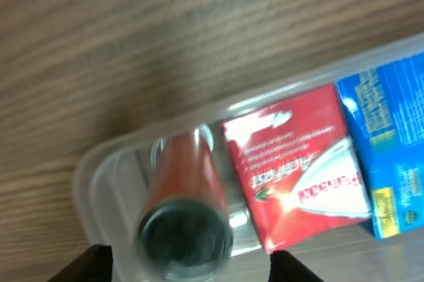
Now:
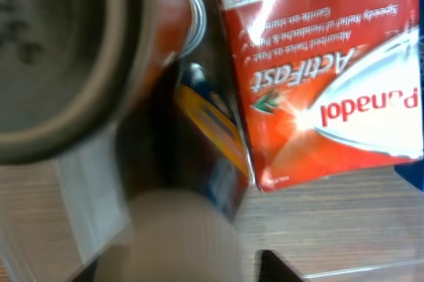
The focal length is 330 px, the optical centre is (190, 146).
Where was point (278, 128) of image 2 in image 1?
[272, 210]
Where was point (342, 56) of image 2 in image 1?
[305, 159]
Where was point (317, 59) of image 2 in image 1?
[289, 163]
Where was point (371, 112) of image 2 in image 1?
[331, 191]
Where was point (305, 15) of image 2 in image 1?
[277, 138]
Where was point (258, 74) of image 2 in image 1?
[254, 177]
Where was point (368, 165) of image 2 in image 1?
[336, 226]
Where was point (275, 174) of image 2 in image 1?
[275, 240]
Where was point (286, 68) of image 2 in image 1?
[271, 171]
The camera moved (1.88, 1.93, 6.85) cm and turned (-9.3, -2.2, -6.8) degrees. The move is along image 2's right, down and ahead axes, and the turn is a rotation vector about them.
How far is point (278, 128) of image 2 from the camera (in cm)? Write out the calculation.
Same point in image 1: (272, 210)
Lens distortion: small
Corrected for the turn = (272, 210) rotated by (9.3, 2.2, 6.8) degrees = (279, 166)
Shift in y = 166 - 128 = 38 px
Pixels from centre = 166 - 146 = 20 px
Depth = (focal length * move down - pixels from centre * move ahead) / shift = (330 * 1.93 - 20 * 6.85) / 38 = (636.9 - 137) / 38 = 499.9 / 38 = 13.2 cm
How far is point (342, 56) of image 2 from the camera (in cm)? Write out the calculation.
Same point in image 1: (305, 159)
Lens distortion: small
Corrected for the turn = (305, 159) rotated by (9.3, 2.2, 6.8) degrees = (321, 120)
Shift in y = 120 - 56 = 64 px
Pixels from centre = 120 - 146 = -26 px
Depth = (focal length * move down - pixels from centre * move ahead) / shift = (330 * 1.93 - (-26) * 6.85) / 64 = (636.9 - (-178.1)) / 64 = 815 / 64 = 12.7 cm
